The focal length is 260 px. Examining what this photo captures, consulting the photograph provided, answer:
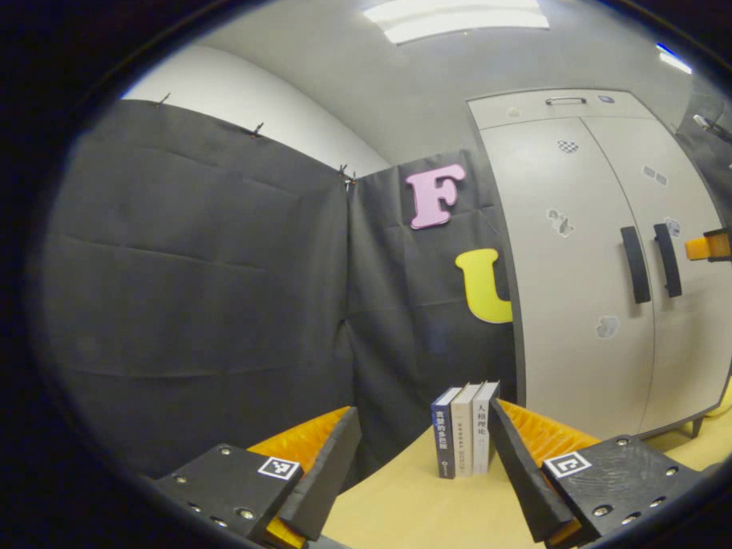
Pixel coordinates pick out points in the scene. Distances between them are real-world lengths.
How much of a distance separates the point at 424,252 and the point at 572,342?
0.781 meters

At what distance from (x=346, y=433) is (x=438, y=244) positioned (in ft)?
3.248

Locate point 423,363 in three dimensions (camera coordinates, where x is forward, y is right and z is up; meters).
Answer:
(0.969, 0.224, -0.414)

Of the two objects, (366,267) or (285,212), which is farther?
(366,267)

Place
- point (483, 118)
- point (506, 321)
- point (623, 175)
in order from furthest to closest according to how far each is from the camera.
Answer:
point (506, 321)
point (483, 118)
point (623, 175)

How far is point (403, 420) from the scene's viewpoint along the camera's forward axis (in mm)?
963

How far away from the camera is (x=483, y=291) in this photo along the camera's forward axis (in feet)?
2.910

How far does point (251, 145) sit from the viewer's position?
2.701ft

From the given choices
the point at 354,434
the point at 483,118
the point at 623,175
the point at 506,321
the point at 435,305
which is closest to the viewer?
the point at 354,434

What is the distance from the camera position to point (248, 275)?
77.1cm

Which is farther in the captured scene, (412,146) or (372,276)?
(412,146)

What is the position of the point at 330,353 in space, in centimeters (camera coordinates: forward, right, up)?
(96.5, -14.9, -35.0)

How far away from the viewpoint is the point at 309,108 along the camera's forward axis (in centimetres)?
160.0

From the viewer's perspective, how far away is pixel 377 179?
124.1 centimetres

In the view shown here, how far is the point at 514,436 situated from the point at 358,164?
7.395 ft

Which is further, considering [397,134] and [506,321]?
[397,134]

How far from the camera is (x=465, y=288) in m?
0.933

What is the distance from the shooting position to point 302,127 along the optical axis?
1503mm

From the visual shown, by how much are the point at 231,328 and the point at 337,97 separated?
205.7 cm

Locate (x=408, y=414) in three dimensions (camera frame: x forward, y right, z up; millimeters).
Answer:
(960, 155, -698)

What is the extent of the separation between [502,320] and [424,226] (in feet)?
1.830

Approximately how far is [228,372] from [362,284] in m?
0.689

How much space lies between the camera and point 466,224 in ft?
3.235
